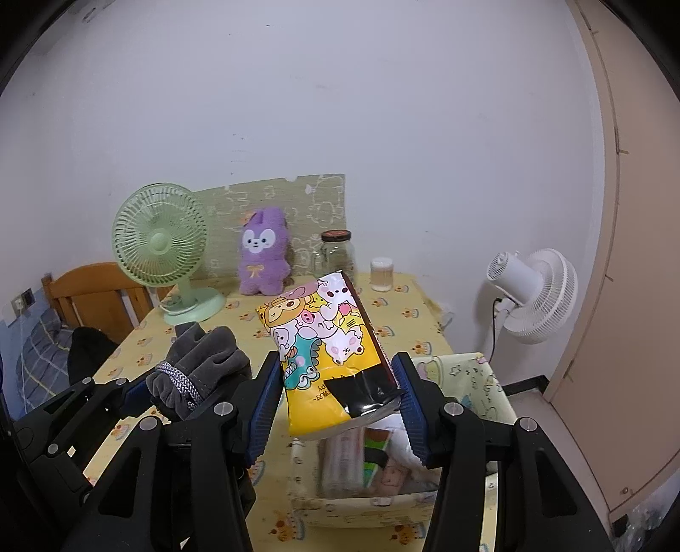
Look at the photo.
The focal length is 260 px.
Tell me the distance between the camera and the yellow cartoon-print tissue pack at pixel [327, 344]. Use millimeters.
108

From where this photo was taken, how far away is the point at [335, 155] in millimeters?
608

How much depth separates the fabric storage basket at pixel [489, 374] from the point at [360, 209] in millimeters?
444

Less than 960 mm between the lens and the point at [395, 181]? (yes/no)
yes

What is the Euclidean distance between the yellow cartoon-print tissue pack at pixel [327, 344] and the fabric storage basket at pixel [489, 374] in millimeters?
211

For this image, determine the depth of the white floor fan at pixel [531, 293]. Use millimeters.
569

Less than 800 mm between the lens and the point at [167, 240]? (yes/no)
yes

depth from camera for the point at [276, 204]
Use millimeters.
661

